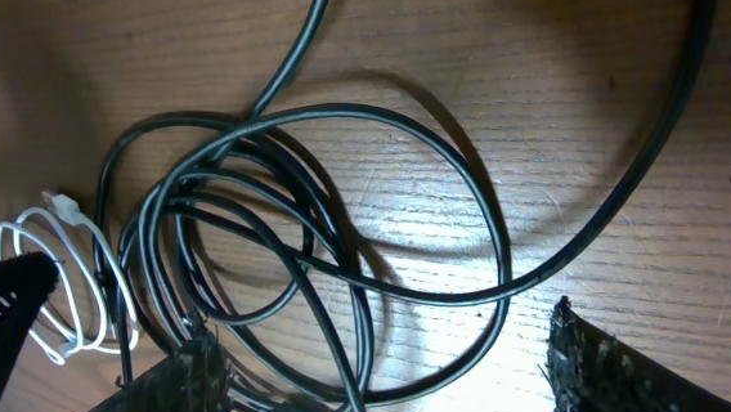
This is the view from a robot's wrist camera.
Q1. depth check: point [456, 290] beyond point [628, 152]? Write 1 for yes and 0 for no.
A1. 1

Q2. Point [212, 197] is how far from point [252, 21]? Answer in millimetres.
A2. 74 millimetres

Q3. What's the distance from my viewpoint to point [666, 7]? Answer in millimetres.
A3. 110 millimetres

Q4. does point [252, 21] exceed 80 millimetres in distance from the camera
Write 1 for yes and 0 for no.
A4. 1

